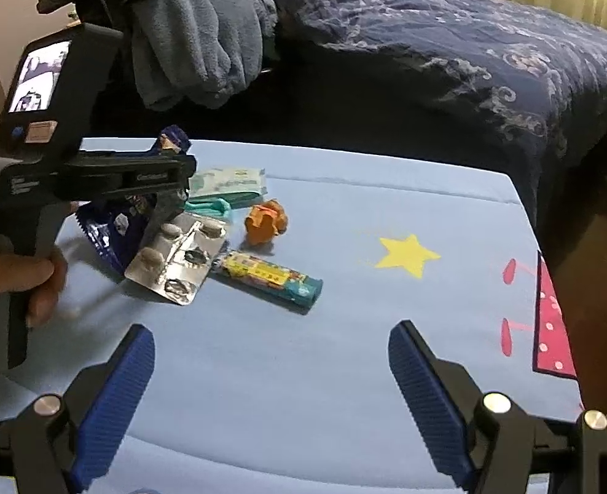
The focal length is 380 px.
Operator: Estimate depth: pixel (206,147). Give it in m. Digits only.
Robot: 0.409
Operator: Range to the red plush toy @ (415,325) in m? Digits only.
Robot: No red plush toy visible.
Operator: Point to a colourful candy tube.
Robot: (270,277)
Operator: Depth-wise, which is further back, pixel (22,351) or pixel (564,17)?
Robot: pixel (564,17)
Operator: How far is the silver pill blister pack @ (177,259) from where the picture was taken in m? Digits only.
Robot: 0.270
